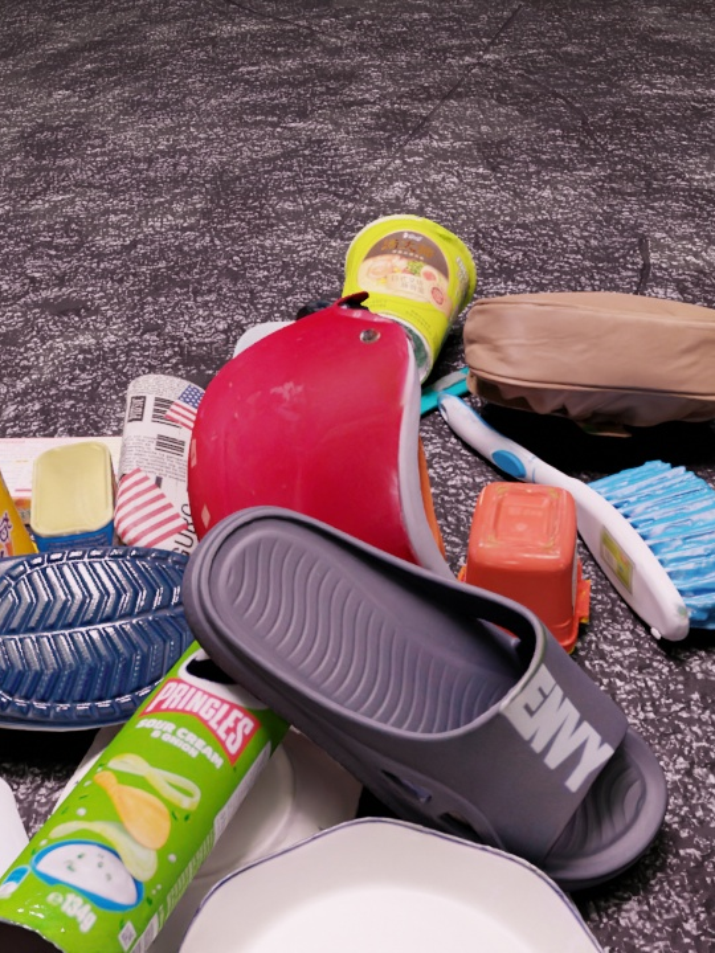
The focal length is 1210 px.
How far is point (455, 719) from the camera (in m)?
0.530
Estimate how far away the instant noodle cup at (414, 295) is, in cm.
97.6
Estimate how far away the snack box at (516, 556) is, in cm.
74.1
